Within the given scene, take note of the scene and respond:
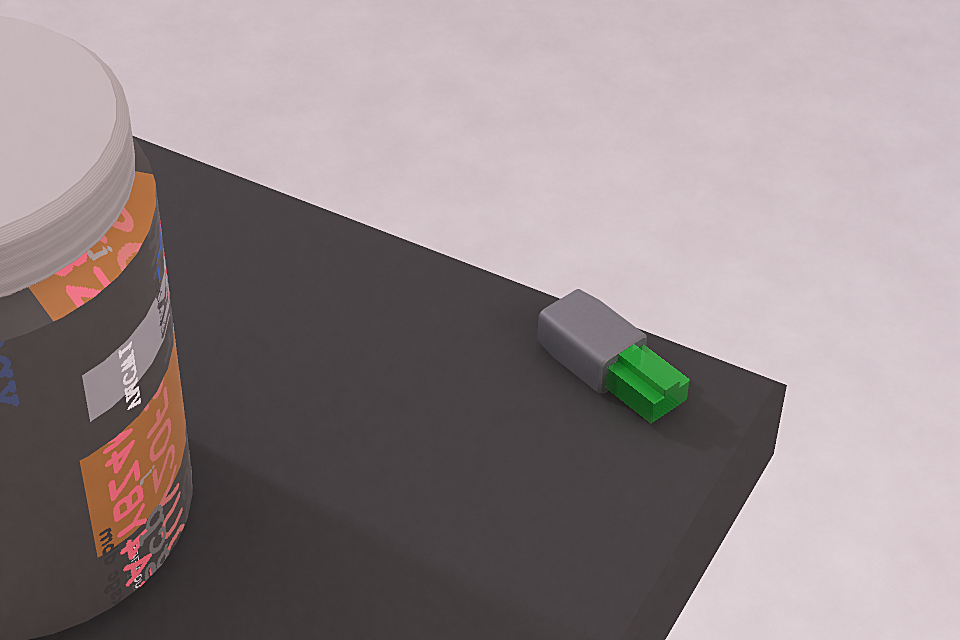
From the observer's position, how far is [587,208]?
5.645 feet

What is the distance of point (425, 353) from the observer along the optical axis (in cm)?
44.3

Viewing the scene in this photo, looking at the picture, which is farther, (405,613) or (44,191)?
(405,613)

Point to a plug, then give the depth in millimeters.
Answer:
(610, 355), 428 millimeters

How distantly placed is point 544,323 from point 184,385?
0.084 m

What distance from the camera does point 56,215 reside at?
31.7 cm

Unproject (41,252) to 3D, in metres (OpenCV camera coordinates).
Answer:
(-0.074, -0.011, 0.318)

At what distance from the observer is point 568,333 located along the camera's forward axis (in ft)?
1.421

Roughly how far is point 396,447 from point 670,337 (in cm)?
119.4

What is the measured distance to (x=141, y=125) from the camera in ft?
5.885

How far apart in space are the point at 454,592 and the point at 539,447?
4.5cm

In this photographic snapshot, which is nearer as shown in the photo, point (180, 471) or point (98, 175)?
point (98, 175)

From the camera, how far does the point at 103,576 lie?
37.3 centimetres

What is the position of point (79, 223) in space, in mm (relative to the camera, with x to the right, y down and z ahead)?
(-68, -16, 322)

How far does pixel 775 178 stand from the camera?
175.7 cm

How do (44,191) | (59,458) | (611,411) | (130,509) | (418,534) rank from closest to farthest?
(44,191), (59,458), (130,509), (418,534), (611,411)

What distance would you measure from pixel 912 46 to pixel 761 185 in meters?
0.285

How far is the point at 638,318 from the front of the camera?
161.8 cm
